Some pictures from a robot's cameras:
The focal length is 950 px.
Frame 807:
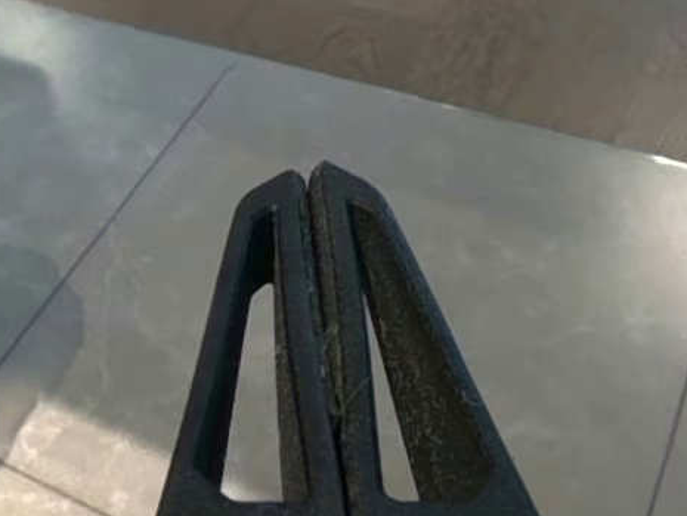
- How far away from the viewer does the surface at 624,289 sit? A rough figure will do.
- 930 mm
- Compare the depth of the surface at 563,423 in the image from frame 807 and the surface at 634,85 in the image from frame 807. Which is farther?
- The surface at 634,85 in the image from frame 807
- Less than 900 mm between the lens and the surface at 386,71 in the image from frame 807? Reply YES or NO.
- NO
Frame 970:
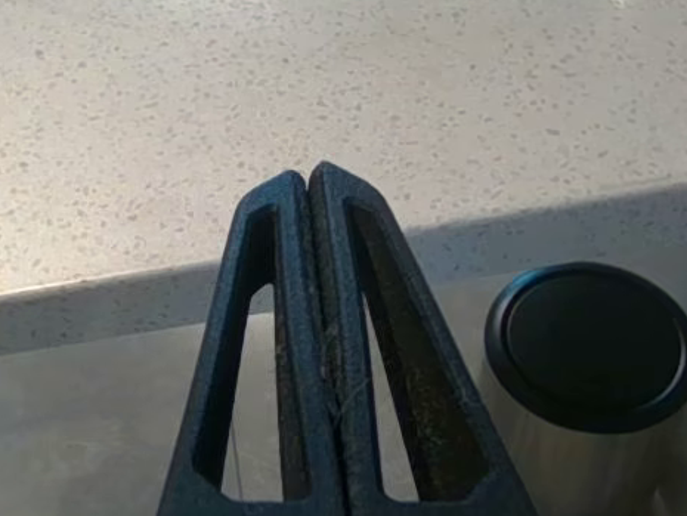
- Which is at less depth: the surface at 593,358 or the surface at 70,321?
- The surface at 70,321
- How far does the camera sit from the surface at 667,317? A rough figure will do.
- 968 mm
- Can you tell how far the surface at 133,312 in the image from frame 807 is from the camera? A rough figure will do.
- 932 mm
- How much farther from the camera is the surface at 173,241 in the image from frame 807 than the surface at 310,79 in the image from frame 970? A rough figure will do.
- 561 mm
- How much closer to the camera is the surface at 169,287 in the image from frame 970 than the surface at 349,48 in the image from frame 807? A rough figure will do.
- 808 mm
